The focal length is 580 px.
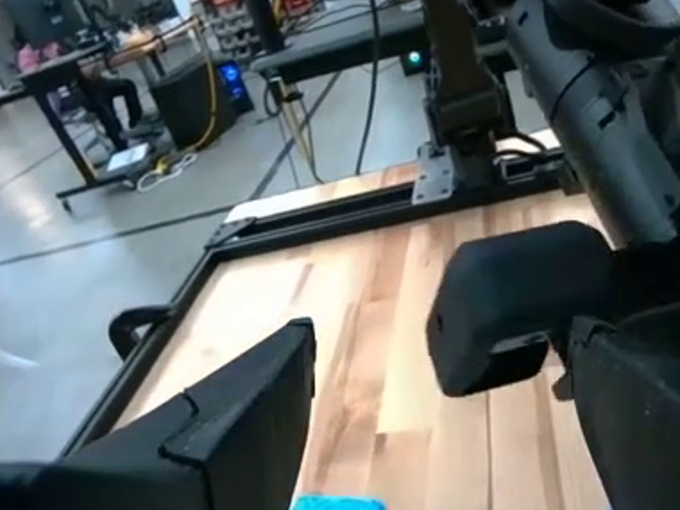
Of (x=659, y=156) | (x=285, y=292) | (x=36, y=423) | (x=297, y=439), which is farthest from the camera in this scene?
(x=36, y=423)

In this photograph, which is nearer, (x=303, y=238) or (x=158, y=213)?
(x=303, y=238)

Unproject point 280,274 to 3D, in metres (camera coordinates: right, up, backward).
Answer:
(-0.070, -0.023, -0.709)

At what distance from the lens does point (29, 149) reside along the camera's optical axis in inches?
233.19

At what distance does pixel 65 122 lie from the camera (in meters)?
4.888

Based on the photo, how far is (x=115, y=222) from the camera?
3.951m

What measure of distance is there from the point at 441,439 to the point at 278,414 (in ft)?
1.178

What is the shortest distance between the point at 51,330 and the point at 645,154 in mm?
3147

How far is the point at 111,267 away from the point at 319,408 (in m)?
3.086

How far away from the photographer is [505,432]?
398mm

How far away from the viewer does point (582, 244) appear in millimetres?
138

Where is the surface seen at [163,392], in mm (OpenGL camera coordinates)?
(-172, -135, -590)

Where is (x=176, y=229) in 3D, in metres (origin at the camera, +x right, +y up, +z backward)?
(-0.941, 0.147, -3.463)

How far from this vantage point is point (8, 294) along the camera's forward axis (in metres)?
3.516

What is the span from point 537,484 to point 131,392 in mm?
414

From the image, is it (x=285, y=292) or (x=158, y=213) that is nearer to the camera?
(x=285, y=292)

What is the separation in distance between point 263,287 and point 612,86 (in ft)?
1.847

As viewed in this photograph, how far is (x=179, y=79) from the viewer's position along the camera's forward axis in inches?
185.29

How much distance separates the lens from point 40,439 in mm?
2177

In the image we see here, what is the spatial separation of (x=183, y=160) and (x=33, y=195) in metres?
1.510

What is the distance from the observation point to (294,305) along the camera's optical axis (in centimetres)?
63.9

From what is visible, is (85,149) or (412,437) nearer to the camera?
(412,437)

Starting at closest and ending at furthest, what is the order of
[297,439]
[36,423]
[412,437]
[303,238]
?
1. [297,439]
2. [412,437]
3. [303,238]
4. [36,423]
